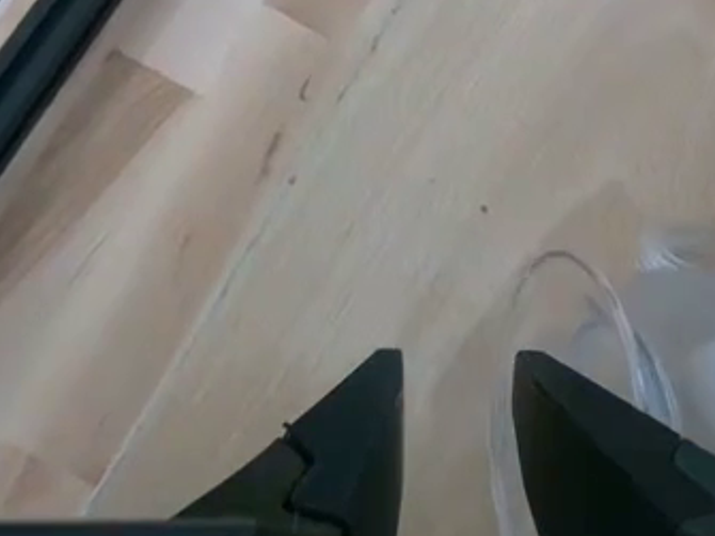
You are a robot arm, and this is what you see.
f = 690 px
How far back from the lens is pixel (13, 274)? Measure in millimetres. 283 millimetres
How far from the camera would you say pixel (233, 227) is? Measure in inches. 11.8 inches
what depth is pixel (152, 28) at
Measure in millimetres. 311 millimetres
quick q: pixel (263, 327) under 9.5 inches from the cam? yes
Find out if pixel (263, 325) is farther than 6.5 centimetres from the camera yes
